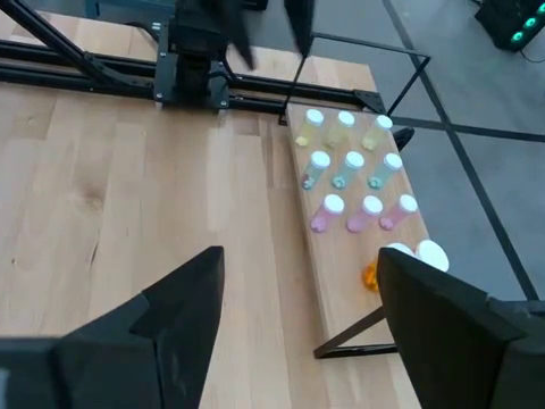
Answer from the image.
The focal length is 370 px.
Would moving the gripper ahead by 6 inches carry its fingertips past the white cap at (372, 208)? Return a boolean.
False
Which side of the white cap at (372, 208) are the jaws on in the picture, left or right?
Left
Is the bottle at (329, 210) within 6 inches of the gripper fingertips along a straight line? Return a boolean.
False
